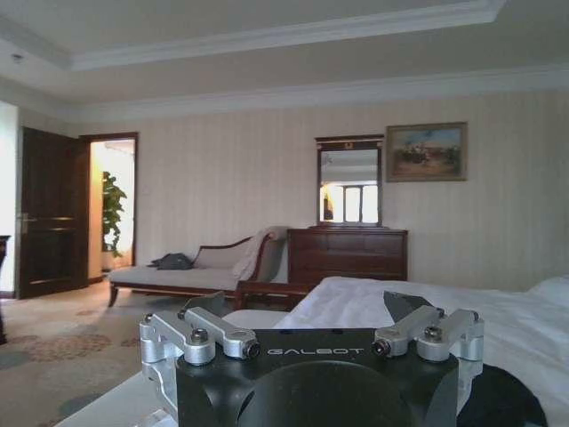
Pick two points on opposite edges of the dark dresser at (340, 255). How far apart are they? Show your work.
True size: about 113.5 cm
Opposite edges: (288, 255), (406, 255)
Apparent size = 406 - 288 = 118 px
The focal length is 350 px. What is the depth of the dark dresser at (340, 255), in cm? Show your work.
Distance = focal length * true size / apparent size = 350 * 113.5 / 118 = 336.7 cm
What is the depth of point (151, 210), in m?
4.41
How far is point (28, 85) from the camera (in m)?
3.97
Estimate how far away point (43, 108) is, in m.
4.29
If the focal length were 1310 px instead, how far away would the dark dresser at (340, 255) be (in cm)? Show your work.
Distance = focal length * true size / apparent size = 1310 * 113.5 / 118 = 1260.0 cm
